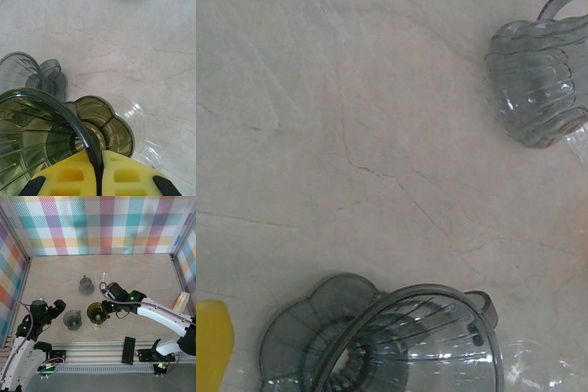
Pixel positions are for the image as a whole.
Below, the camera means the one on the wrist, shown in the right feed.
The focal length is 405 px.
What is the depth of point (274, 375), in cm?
20.3
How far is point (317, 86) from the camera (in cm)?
24.2
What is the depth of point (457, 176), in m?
0.306
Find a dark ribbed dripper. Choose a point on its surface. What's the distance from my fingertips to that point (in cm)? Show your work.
Where the fingertips would meet: at (432, 322), depth: about 9.3 cm
Dark ribbed dripper: at (379, 358), depth: about 22.7 cm
Ahead = object depth - fingertip depth = 22.7 - 9.3 = 13.4 cm
Right of the fingertips: about -2.9 cm
Down from the fingertips: about 7.2 cm
Distance = sqrt(ahead^2 + right^2 + down^2) = sqrt(13.4^2 + (-2.9)^2 + 7.2^2) = 15.5 cm
